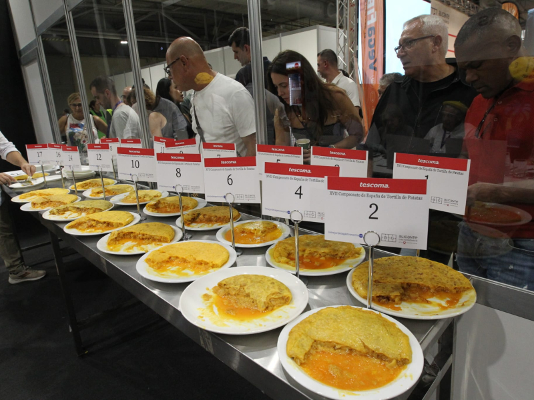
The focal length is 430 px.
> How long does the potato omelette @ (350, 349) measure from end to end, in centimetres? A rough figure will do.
Looks like 26 cm.
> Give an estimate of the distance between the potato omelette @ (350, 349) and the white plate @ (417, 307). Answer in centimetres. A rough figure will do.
It's about 22 cm.
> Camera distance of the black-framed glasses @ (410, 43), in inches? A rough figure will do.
Maybe 62 in.
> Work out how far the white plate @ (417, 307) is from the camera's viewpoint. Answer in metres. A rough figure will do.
That's 1.01 m.
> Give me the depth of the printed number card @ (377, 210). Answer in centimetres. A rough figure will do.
Estimated at 98 cm.
